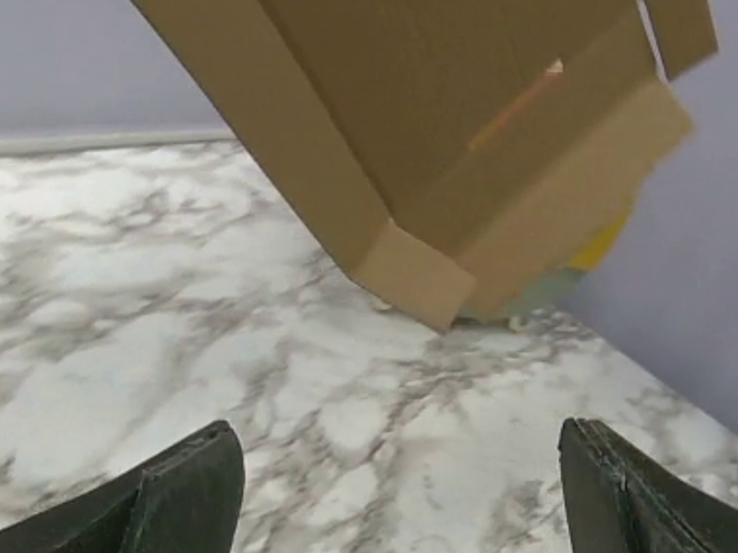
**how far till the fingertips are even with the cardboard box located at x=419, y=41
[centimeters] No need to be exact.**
16 cm

